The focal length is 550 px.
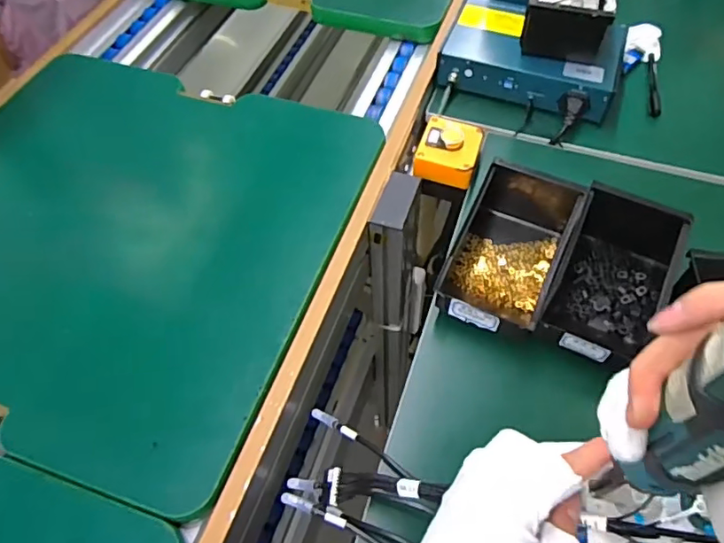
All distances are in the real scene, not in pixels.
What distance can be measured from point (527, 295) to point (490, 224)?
0.104m

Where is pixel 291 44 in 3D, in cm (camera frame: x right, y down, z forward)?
(-17.3, -56.3, 137.8)

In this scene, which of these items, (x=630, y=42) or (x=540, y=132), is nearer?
(x=540, y=132)

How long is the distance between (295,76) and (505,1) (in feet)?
2.124

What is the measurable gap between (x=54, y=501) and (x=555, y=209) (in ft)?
1.848

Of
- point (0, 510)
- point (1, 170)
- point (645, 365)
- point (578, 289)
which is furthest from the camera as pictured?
point (1, 170)

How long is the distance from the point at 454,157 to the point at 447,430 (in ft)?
1.045

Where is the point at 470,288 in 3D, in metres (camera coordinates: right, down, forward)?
(0.116, 0.018, 0.581)

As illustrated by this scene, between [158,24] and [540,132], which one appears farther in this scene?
[158,24]

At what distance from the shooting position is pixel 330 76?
2073mm

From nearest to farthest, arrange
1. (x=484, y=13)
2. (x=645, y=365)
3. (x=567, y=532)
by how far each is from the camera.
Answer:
(x=645, y=365) → (x=567, y=532) → (x=484, y=13)

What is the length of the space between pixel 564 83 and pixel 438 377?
1.382 ft

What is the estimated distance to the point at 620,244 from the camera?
60.8 centimetres

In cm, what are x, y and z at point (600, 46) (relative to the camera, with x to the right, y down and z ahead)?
(31.6, -29.8, 72.6)

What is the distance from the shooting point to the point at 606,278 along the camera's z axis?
58.4 centimetres

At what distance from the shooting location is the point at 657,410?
0.727 feet

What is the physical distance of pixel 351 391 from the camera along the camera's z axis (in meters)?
0.882

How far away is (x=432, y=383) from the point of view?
54.0 centimetres

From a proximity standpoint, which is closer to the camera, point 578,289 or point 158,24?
point 578,289

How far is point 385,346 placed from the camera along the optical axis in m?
0.854

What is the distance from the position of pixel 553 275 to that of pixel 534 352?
7.8cm

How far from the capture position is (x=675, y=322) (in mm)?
207

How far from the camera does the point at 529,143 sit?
714mm
